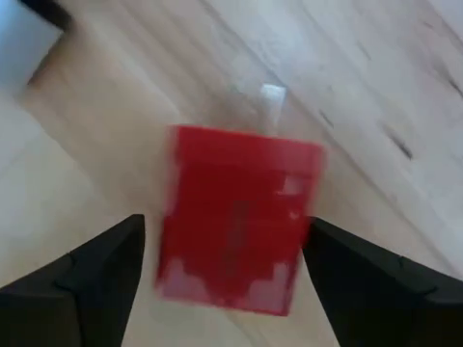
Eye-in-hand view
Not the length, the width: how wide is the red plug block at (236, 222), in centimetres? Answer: Approximately 4.0 centimetres.
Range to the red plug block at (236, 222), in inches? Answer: That's 3.5 inches.
